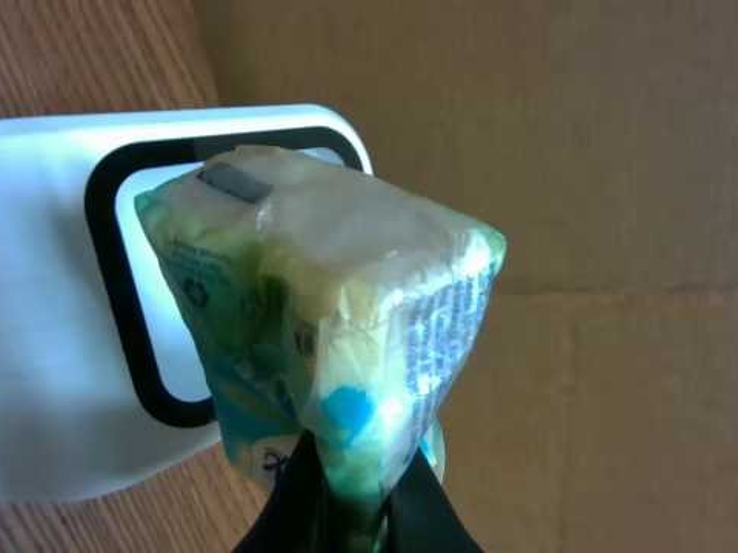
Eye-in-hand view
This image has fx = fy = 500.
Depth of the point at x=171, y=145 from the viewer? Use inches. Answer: 4.9in.
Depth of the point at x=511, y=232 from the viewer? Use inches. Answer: 8.2in.
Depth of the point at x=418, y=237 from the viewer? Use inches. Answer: 2.9in.
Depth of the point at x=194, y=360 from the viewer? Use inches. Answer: 4.9in.
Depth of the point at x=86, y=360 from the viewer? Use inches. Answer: 4.5in.
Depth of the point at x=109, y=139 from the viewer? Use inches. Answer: 4.5in.
